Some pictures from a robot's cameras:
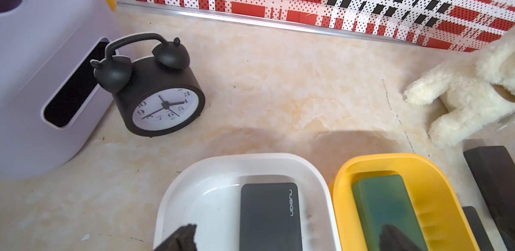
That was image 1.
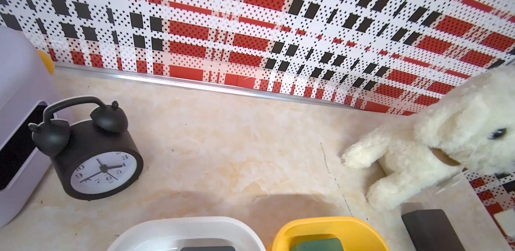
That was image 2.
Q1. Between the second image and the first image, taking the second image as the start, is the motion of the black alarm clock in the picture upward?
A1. Yes

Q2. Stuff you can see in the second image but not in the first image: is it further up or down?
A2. Up

